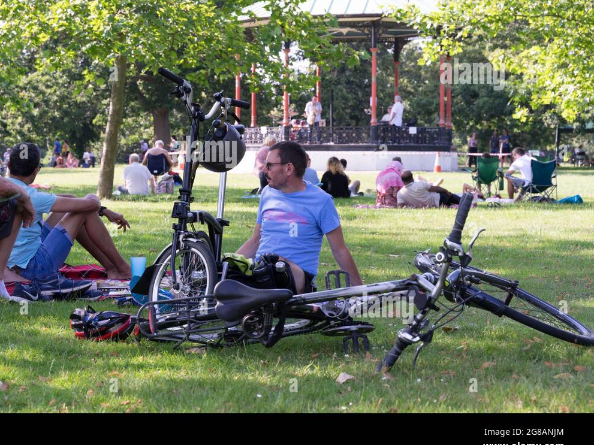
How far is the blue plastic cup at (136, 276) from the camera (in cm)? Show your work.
Edges: (137, 256), (137, 305)
Physical size: about 38.7 cm
Apparent size = 305 - 256 = 49 px
Focal length: about 930 px
Depth = focal length * physical size / apparent size = 930 * 38.7 / 49 = 734.5 cm
